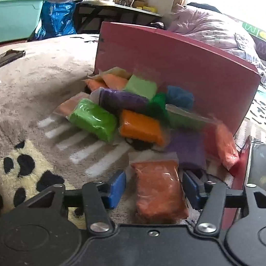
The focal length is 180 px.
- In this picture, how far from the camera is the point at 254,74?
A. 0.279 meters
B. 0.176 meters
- B. 0.176 meters
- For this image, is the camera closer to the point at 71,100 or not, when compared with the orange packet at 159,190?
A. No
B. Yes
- A. No
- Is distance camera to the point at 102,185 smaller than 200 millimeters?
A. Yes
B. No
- A. Yes
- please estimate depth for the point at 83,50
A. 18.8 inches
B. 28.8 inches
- A. 18.8 inches
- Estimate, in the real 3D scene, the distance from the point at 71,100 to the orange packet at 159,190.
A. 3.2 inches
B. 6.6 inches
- B. 6.6 inches
